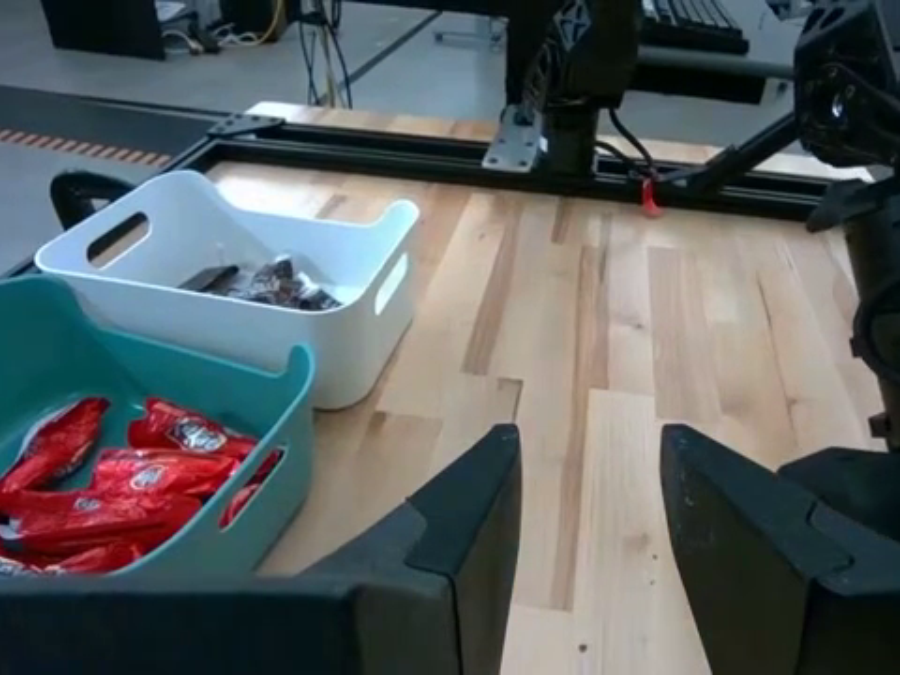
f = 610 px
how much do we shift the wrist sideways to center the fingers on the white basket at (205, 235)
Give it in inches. 10.2 inches left
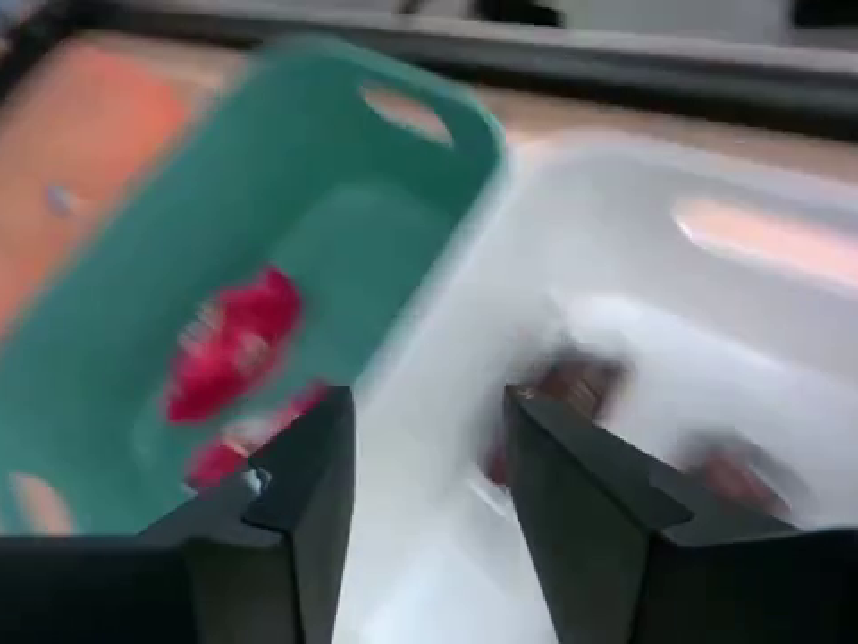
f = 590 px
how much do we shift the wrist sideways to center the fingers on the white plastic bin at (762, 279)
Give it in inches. 3.7 inches right
